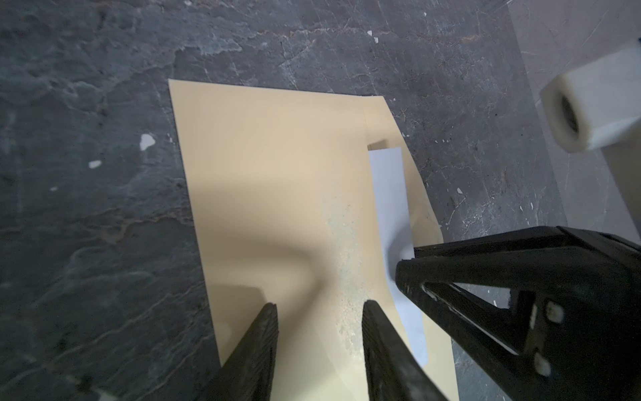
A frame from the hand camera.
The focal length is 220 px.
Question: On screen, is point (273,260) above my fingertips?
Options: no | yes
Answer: yes

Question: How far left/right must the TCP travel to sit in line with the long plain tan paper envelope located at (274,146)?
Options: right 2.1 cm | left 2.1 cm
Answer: left 2.1 cm

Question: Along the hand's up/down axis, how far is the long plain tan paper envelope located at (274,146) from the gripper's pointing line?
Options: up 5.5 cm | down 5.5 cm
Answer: up 5.5 cm

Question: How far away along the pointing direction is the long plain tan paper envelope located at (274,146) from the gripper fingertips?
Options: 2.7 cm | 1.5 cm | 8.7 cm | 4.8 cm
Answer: 4.8 cm

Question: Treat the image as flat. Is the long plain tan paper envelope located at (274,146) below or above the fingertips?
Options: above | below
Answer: above

